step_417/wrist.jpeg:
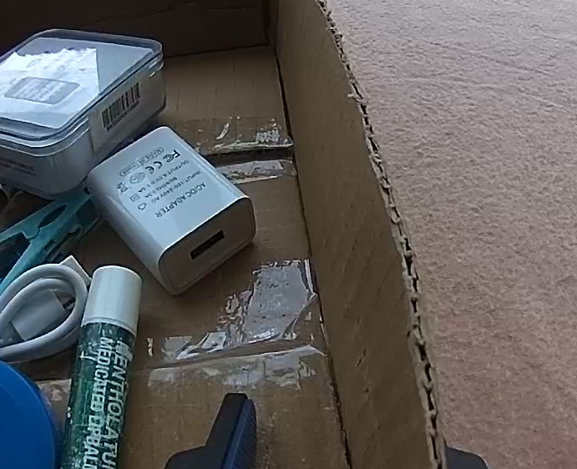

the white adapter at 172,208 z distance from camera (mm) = 148
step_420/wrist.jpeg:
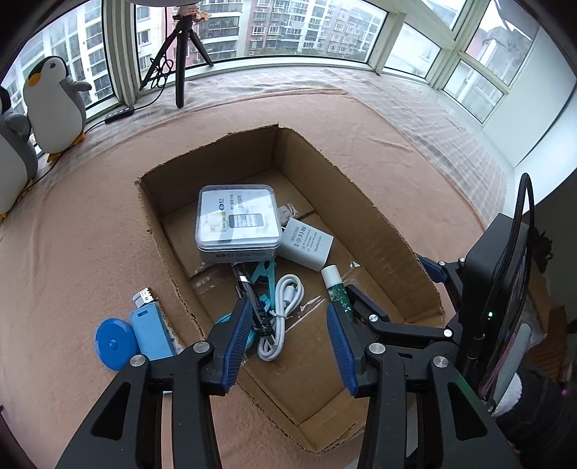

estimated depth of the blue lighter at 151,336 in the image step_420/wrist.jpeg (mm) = 150
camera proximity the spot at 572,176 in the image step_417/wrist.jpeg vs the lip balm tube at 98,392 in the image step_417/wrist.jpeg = lip balm tube at 98,392 in the image step_417/wrist.jpeg
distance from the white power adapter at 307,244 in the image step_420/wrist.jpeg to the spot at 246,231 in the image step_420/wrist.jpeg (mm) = 59
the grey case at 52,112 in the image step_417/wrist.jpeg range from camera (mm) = 151
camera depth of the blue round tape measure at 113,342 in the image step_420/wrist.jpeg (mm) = 138
